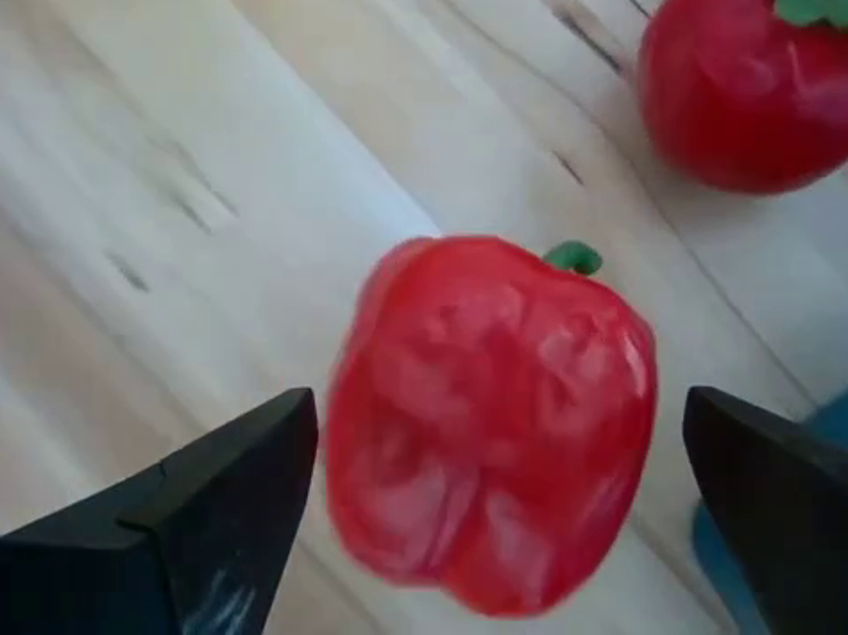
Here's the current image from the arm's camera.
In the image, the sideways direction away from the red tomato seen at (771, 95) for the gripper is left.
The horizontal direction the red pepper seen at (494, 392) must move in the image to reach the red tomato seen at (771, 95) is right.
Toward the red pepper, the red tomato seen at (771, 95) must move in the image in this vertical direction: down.
